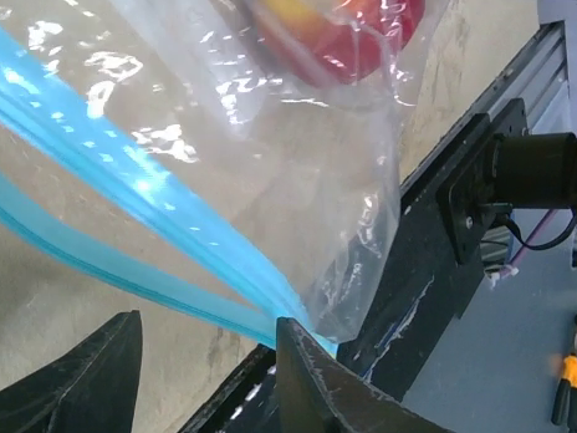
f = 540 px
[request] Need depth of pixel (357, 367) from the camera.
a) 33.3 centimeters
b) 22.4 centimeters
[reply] a
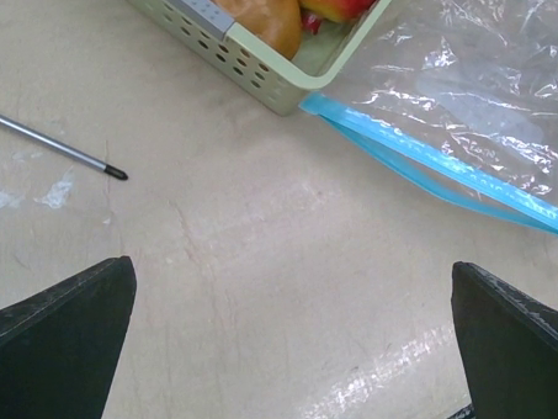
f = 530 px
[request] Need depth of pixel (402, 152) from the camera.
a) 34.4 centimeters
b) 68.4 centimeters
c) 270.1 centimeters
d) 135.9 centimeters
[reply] a
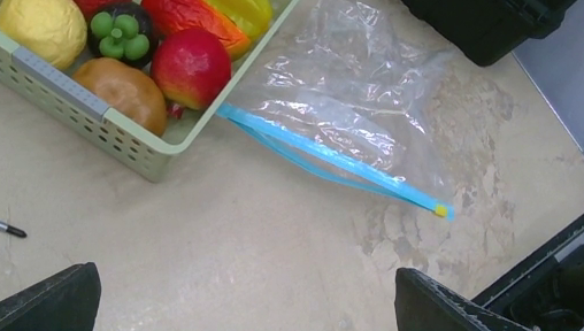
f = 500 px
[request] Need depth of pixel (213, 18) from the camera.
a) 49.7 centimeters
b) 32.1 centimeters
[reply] a
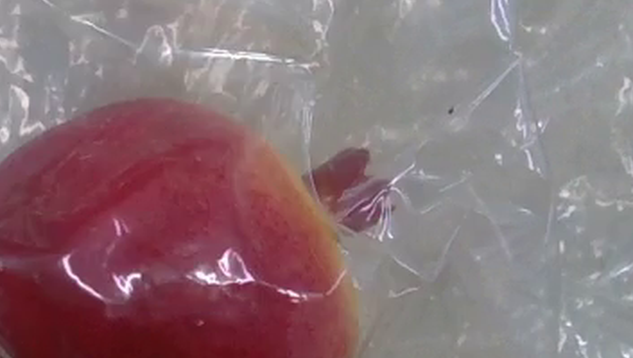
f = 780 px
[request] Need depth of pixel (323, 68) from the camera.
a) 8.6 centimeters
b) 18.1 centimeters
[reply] b
